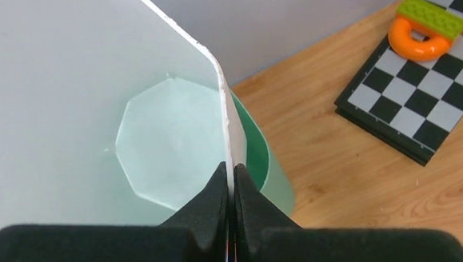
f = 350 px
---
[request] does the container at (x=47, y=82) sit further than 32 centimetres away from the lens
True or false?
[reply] false
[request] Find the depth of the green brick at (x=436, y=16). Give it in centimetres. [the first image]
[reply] 50.3 centimetres
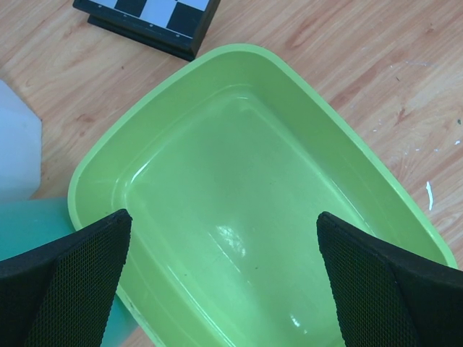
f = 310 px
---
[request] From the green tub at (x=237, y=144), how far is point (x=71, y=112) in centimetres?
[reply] 22.5 centimetres
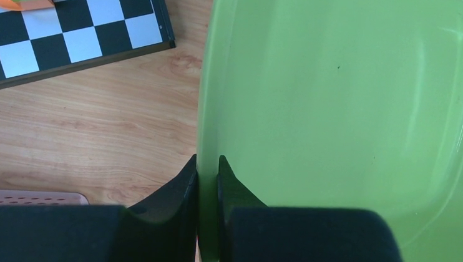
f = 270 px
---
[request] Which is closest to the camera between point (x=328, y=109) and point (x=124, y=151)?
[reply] point (x=328, y=109)
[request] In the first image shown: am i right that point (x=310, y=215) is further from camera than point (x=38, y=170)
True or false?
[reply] true
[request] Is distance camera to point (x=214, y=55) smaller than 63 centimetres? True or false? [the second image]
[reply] true
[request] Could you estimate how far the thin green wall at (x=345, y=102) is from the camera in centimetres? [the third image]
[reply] 19.5 centimetres
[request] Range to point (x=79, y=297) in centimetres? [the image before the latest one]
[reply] 9.5 centimetres
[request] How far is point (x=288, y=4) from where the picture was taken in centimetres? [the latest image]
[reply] 17.1 centimetres
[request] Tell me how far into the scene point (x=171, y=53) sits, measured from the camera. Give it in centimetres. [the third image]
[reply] 35.4 centimetres
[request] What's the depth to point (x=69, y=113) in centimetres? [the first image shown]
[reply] 24.5 centimetres
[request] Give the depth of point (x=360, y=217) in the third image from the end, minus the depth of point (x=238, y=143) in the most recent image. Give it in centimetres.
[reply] 34.4 centimetres
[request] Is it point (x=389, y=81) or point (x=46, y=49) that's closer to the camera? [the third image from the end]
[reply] point (x=46, y=49)
